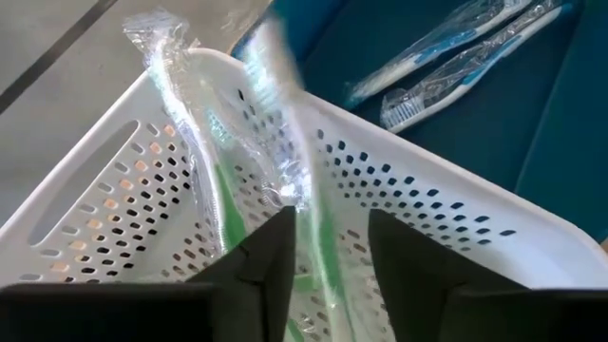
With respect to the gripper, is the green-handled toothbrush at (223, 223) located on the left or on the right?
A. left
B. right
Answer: A. left
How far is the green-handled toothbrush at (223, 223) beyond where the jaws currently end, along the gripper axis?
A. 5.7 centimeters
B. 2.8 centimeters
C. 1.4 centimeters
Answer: C. 1.4 centimeters
